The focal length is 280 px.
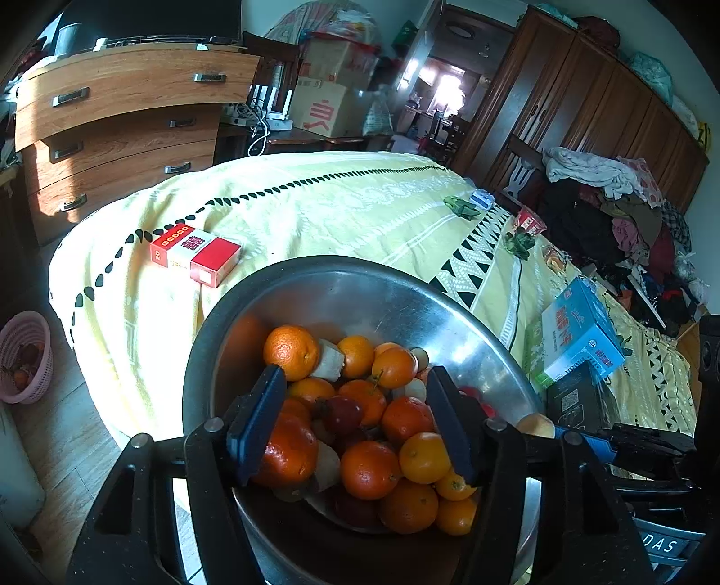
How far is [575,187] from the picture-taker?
44.84 inches

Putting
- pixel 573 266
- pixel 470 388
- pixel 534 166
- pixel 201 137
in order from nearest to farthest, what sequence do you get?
1. pixel 470 388
2. pixel 201 137
3. pixel 573 266
4. pixel 534 166

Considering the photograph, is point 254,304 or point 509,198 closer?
point 254,304

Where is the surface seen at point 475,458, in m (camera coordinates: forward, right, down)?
(0.061, 0.031, 0.043)

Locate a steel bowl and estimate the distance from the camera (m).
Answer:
(360, 293), 0.250 m

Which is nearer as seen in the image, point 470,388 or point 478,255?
point 470,388

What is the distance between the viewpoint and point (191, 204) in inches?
12.37

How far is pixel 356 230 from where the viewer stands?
0.440 metres

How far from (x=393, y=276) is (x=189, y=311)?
19.1 cm

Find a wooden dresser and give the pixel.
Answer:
(122, 126)

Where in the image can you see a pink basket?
[27, 356]

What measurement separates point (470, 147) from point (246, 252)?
2056 mm

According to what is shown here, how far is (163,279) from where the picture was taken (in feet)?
0.702

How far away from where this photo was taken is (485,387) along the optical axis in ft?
0.834

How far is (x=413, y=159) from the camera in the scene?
1.022 metres

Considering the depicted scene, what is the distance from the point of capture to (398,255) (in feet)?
1.414

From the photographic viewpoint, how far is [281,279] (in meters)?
0.189

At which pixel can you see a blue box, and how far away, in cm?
(581, 331), 27.0 cm

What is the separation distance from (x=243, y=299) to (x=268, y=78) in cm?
160.2

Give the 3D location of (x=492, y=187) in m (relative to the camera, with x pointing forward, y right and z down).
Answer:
(1.767, 0.984, -0.832)

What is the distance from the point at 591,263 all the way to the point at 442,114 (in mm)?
3501
